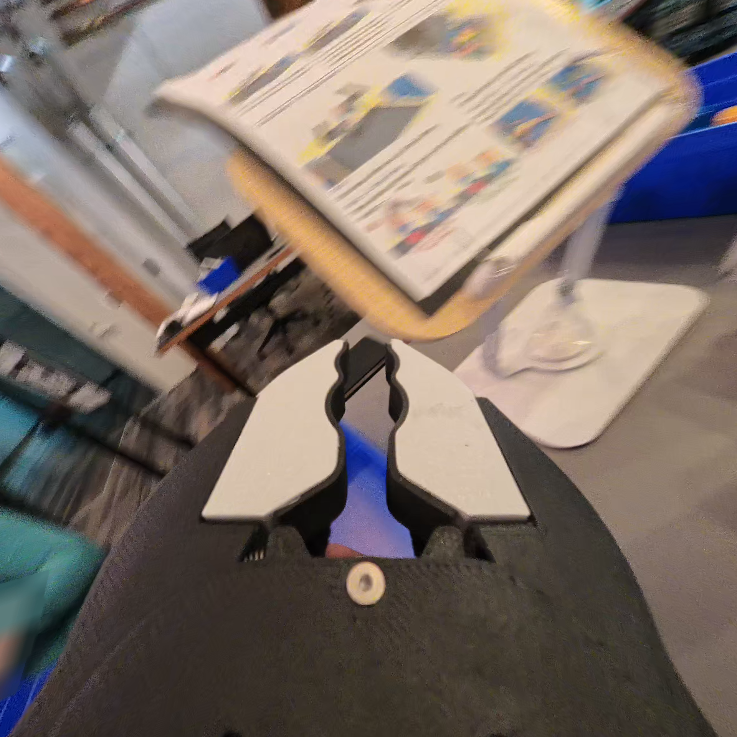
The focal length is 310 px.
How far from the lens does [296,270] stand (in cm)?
168.2

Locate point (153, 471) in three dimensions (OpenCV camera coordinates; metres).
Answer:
(-1.055, 0.507, 1.516)

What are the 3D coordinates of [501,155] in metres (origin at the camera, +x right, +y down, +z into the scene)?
(0.101, -0.162, 0.235)

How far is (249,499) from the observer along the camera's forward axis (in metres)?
0.07

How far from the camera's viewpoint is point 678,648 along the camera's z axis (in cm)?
17.0

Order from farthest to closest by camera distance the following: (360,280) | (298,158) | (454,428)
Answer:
(298,158) > (360,280) > (454,428)

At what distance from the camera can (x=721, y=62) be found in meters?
0.40

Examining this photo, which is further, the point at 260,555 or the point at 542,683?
the point at 260,555

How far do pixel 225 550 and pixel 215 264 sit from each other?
6.143 feet

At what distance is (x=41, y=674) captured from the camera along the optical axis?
498mm

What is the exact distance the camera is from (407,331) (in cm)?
20.4

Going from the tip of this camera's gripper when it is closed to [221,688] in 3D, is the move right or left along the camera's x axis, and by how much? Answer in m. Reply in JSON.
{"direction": "left", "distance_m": 0.018}

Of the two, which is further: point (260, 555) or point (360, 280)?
point (360, 280)

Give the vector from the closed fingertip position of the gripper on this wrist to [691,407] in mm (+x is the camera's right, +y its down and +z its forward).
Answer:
(255, 41, 101)

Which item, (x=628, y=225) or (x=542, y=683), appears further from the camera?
(x=628, y=225)

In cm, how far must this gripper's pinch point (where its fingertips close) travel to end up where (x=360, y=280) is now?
8.6

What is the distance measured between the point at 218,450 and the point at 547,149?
0.990ft

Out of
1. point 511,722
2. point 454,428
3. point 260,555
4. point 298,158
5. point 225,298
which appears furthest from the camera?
point 225,298

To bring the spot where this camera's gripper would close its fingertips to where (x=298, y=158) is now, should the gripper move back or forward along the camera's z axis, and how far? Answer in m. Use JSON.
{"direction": "forward", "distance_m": 0.091}

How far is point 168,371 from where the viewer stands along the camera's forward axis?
365.6cm

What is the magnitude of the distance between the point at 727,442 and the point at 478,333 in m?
0.26

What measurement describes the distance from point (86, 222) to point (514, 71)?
4.04 metres

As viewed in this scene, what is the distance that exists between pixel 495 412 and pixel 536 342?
0.31m

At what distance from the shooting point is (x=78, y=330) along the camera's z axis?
314.7cm

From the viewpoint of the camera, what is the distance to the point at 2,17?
1.81 metres

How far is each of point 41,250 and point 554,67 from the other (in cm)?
417.9

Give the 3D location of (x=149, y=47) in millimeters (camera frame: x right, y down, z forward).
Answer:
(-2242, -3285, 3160)
